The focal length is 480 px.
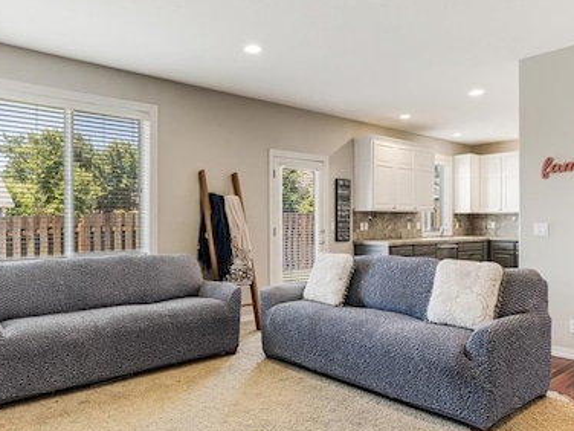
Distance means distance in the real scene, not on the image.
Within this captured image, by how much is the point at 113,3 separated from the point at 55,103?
1421mm

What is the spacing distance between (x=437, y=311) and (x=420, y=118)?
14.0 ft

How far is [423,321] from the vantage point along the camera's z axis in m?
3.32

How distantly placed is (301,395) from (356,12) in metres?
2.64

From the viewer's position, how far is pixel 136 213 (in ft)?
15.4

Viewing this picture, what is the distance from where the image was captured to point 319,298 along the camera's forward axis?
13.0 feet

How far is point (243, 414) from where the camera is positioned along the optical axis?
9.48ft

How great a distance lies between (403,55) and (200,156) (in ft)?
7.56

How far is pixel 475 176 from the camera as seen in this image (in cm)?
857

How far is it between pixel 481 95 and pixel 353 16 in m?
2.84

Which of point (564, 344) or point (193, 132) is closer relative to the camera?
point (564, 344)

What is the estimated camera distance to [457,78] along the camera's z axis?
195 inches

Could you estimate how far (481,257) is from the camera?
8.04 meters

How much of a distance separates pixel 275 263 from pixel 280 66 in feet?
8.09

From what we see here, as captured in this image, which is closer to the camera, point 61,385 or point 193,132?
point 61,385

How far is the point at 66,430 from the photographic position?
8.74 ft

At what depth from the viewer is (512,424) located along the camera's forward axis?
2.81 metres

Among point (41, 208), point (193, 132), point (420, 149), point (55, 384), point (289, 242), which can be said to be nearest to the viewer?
point (55, 384)

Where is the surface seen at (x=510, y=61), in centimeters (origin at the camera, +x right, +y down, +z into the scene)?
(205, -141, 445)

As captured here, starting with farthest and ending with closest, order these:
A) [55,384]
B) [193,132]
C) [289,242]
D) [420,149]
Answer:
1. [420,149]
2. [289,242]
3. [193,132]
4. [55,384]

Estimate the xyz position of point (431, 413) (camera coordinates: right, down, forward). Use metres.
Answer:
(0.87, 1.20, 2.93)

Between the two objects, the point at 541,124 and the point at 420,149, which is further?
the point at 420,149

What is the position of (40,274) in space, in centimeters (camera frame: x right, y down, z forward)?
(-192, 46, 365)
